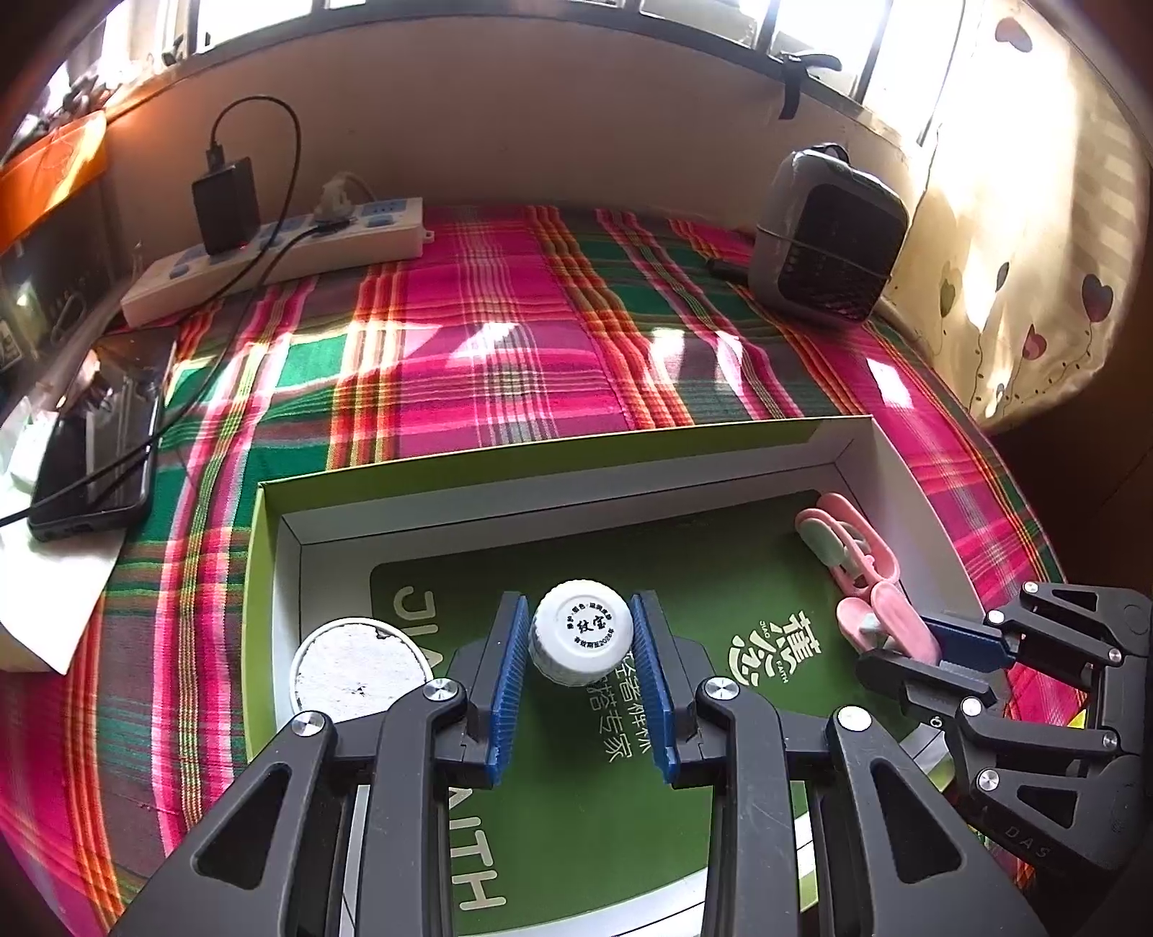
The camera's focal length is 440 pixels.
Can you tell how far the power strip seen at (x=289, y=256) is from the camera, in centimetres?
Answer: 22.4 cm.
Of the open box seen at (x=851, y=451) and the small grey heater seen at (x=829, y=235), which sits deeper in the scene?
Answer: The small grey heater.
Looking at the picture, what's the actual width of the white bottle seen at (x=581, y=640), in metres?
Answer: 0.030 m.
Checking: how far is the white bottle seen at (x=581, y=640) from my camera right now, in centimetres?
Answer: 11.1 cm.
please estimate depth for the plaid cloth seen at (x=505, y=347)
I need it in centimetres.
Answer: 21.0 cm.
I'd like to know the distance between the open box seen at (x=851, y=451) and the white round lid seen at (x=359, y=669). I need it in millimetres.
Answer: 215 mm.
